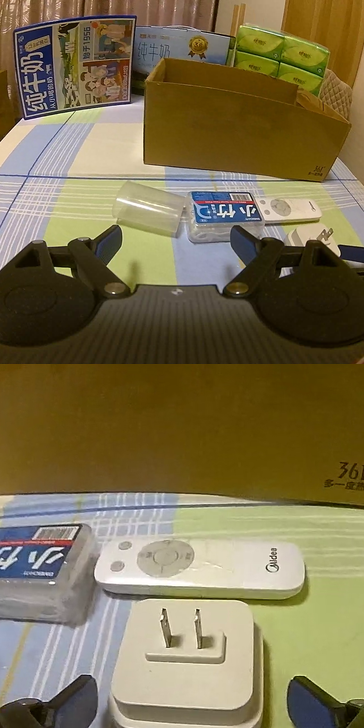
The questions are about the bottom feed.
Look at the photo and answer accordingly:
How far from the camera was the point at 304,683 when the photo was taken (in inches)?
4.56

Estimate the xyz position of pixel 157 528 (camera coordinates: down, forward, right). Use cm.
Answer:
(-1.1, 26.4, -1.6)

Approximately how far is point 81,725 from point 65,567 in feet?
0.339

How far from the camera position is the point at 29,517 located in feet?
0.959

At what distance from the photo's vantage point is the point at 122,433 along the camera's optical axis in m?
0.262

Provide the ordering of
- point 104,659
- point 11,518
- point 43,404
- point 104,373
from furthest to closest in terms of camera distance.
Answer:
point 11,518
point 43,404
point 104,373
point 104,659

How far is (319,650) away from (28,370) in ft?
0.809

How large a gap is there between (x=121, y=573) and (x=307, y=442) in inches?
5.54

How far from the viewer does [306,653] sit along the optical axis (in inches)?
6.99

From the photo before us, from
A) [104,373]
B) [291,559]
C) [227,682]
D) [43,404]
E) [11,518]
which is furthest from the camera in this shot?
[11,518]

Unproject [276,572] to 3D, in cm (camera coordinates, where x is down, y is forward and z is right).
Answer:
(1.3, 20.2, 4.9)

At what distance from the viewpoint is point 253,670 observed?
0.133 meters

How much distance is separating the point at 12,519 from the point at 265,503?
192mm

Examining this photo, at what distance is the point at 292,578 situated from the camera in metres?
0.199

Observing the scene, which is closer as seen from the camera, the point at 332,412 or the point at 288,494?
the point at 332,412

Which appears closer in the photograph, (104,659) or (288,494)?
(104,659)

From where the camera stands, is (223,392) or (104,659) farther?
(223,392)

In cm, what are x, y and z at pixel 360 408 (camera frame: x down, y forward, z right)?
(-8.5, 21.3, 10.6)

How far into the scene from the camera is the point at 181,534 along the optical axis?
10.13 inches

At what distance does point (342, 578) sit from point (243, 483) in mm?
97

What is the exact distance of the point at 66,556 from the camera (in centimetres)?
20.4

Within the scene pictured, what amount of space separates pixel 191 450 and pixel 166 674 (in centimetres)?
17.2

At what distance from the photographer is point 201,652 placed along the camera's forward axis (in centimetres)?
12.9
